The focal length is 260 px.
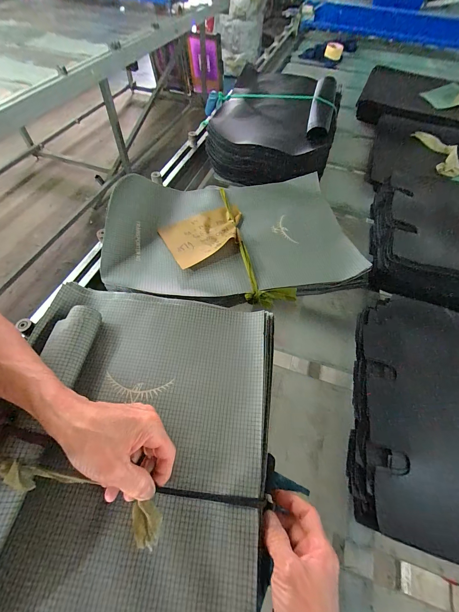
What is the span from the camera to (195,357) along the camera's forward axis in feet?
1.18

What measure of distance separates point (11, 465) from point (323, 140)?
77.5cm

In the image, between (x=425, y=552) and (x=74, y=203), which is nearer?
(x=425, y=552)

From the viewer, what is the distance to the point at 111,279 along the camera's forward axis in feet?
1.54

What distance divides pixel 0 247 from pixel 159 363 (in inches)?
62.54

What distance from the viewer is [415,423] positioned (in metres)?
0.37

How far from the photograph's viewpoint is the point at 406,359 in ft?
1.37

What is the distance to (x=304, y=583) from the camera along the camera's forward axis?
22.0cm

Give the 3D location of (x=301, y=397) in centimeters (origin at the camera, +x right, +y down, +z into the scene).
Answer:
(11.8, 14.9, 42.2)

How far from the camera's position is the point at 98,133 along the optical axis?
2.13 metres

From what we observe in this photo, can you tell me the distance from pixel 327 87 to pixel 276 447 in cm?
97.3

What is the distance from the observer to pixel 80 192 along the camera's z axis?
5.416 feet

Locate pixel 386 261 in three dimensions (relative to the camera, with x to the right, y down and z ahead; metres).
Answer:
(0.303, -0.086, 0.500)

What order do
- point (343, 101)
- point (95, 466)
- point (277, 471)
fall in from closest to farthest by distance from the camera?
point (95, 466) → point (277, 471) → point (343, 101)

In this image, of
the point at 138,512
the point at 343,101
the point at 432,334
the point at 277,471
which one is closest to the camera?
the point at 138,512

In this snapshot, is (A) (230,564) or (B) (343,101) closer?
(A) (230,564)

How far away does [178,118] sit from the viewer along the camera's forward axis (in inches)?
81.78

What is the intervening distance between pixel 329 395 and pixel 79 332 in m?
0.39

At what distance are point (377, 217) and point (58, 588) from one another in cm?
76.7

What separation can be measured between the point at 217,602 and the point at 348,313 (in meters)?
0.47

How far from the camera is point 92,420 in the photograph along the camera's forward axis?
0.24 meters

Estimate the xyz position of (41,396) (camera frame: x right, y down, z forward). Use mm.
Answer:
(-177, 85, 244)

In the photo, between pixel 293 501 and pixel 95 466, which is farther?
pixel 293 501
